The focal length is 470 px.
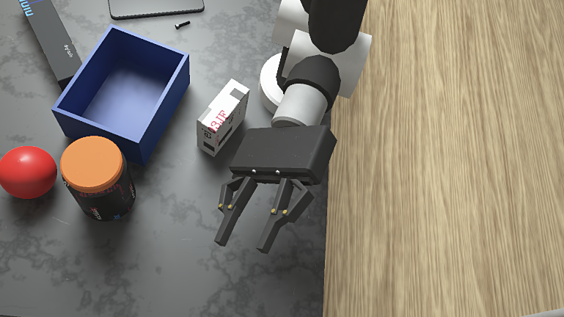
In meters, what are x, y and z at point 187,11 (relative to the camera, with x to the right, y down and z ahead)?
(-0.156, -0.243, 0.769)

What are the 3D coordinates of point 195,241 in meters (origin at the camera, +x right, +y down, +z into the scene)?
(-0.115, 0.109, 0.615)

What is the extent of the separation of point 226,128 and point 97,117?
18.9 centimetres

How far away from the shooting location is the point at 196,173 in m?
0.657

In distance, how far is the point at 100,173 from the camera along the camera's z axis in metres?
0.517

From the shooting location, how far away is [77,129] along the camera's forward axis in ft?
2.011

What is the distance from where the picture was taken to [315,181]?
489 millimetres

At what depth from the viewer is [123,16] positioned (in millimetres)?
743

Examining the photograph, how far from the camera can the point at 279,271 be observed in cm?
61.6

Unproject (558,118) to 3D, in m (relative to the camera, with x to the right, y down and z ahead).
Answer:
(1.083, -0.157, 1.838)

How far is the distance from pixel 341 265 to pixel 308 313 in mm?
867

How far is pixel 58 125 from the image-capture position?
2.145 ft

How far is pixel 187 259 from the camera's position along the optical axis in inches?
23.76

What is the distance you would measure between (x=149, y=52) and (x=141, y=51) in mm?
16

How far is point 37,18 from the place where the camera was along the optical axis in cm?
68.0

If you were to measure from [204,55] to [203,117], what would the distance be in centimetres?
17.6

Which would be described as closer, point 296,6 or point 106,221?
point 296,6

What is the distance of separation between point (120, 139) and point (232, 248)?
20.2 cm

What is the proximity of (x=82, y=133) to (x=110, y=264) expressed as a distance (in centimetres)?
17.7
